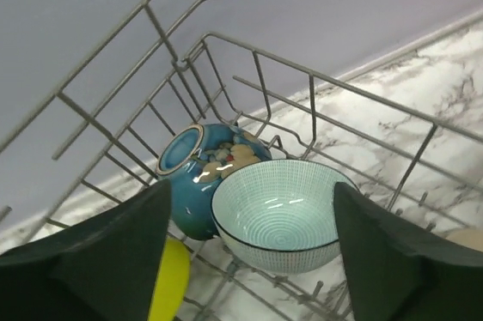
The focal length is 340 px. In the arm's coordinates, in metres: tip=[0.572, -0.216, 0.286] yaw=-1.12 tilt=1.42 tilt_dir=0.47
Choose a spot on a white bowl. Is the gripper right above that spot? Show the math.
White bowl: at (273, 206)
Where the gripper would land: (288, 285)
Gap right in the image ≈ -0.002 m
Gap up in the image ≈ 0.041 m
Image right, in the arm's axes = (cos(yaw), sin(yaw)) = (cos(-1.12), sin(-1.12)) = (0.436, -0.900)
Image up, in the arm's axes = (-sin(yaw), cos(yaw)) = (0.900, 0.436)
Move = gap right × image right + gap up × image up = -0.002 × (0.436, -0.900) + 0.041 × (0.900, 0.436) = (0.036, 0.020) m
Target = tip + move = (0.572, -0.216) + (0.036, 0.020) = (0.608, -0.196) m
Length of the move = √(0.036² + 0.020²) = 0.041 m
Lined up (within 0.02 m)? 0.041 ≥ 0.02, so no
